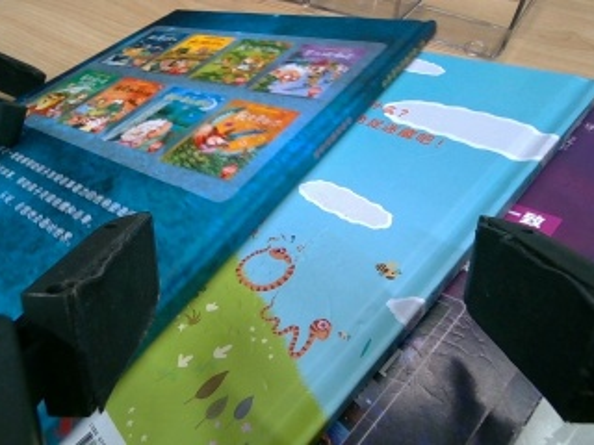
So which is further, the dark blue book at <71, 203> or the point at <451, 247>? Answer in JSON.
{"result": "dark blue book at <71, 203>"}
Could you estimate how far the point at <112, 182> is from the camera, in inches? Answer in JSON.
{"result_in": 6.6}
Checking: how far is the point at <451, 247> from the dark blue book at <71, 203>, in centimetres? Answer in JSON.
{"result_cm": 14.7}
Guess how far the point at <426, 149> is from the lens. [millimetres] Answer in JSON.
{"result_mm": 157}
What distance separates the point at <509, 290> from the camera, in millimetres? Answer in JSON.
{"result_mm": 83}
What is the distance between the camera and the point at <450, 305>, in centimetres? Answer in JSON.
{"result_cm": 12.1}
